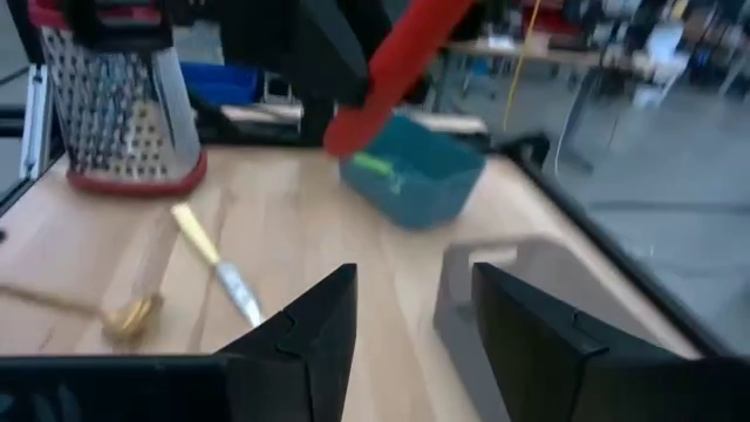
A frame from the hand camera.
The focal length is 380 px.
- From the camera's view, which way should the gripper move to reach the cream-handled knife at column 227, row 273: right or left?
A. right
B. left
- B.
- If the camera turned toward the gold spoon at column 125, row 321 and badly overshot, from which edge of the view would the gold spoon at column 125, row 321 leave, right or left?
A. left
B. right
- B.
